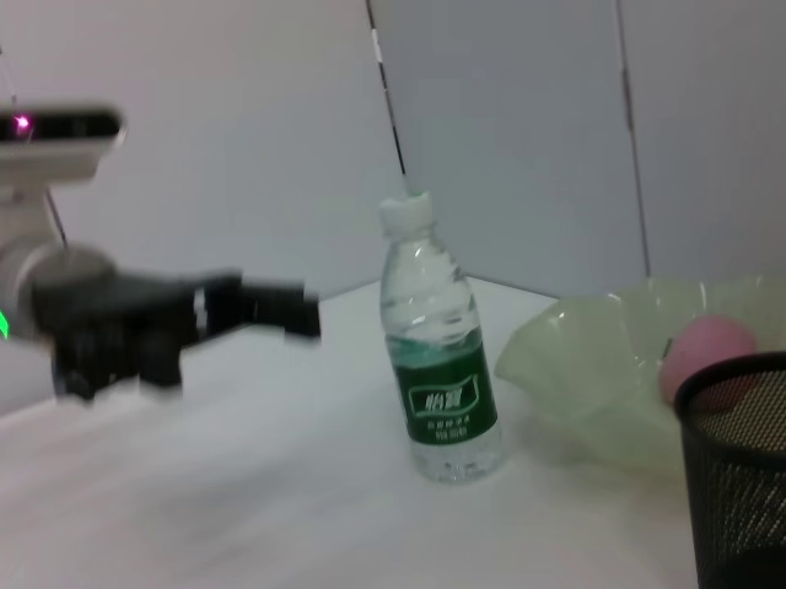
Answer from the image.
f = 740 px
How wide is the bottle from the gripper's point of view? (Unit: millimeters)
About 57mm
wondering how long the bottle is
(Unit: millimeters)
About 181mm
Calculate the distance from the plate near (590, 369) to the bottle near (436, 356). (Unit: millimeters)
About 161mm
